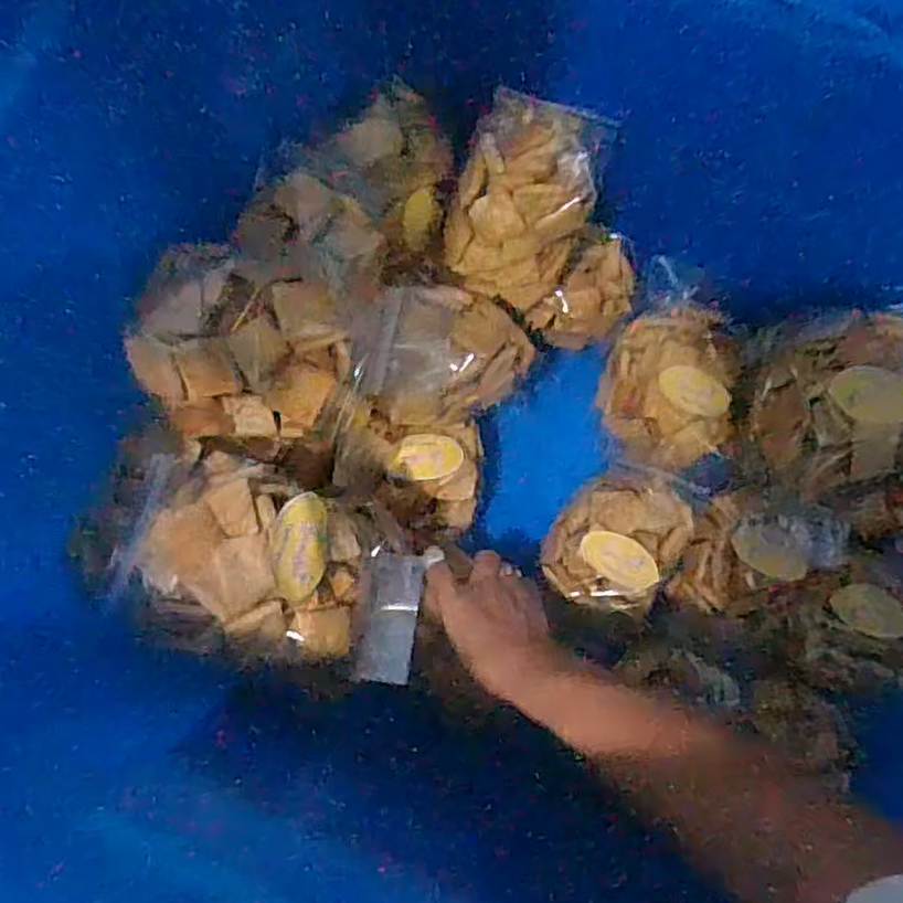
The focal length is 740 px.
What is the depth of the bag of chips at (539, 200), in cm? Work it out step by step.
Endpoints: (556, 103), (491, 297)
Physical size: about 15.5 cm
Size in pixels = sqrt((556 - 491)^2 + (297 - 103)^2) = 205 px
Depth = focal length * physical size / size in pixels = 740 * 15.5 / 205 = 56.0 cm
